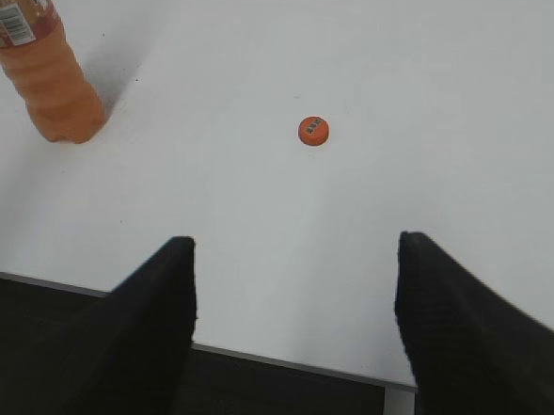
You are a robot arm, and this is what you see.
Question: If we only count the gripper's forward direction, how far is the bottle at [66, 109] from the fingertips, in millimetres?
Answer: It's 290 millimetres.

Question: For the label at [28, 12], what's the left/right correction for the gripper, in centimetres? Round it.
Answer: Estimate: 19 centimetres left.

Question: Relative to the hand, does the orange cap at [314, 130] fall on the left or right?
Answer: right

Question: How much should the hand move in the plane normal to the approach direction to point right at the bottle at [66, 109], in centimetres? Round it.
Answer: Move 19 centimetres left and 4 centimetres down.

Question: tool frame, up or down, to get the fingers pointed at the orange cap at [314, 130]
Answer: It's down.

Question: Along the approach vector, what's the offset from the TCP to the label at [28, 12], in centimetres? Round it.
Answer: Looks like 25 centimetres.

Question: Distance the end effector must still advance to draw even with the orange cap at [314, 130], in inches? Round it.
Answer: Looks like 12 inches.

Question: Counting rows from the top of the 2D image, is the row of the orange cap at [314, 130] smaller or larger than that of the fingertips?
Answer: The row number is smaller for the orange cap at [314, 130].

